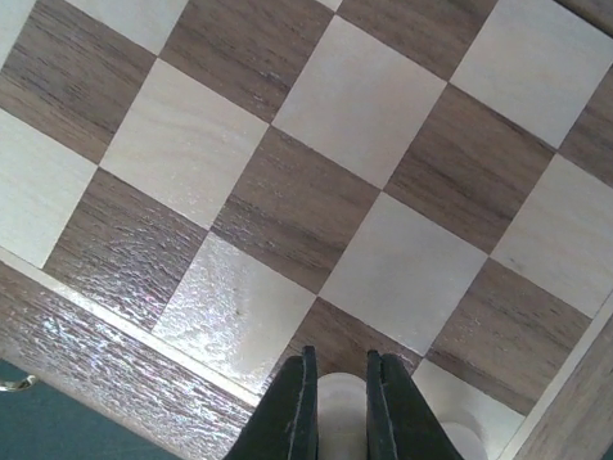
Operator: What is the Euclidean distance between the surface at (235, 306) and the surface at (459, 171), in centimetres? Leave out the unit.
Robot: 6.3
Operator: What's nearer the camera in this picture, the surface at (307, 422) or the surface at (235, 306)?
Robot: surface at (307, 422)
Operator: Where along the depth axis is the surface at (460, 345), counting from the camera, in centimetres? Leave out the unit.
Robot: 12.4
Operator: From where this photo was taken, how far away is the surface at (39, 126), in centimetres? Leave out the unit.
Robot: 12.0
Operator: At what distance from the camera does the surface at (262, 17) appear, in centimetres? Leave out the unit.
Robot: 11.4
Operator: For the log: distance between the surface at (262, 17) and the surface at (39, 126), in centimetres? Leave out the unit.
Robot: 5.9
Operator: Camera-to-surface at (459, 171) range, in centimetres? Leave out the unit.
Robot: 11.7
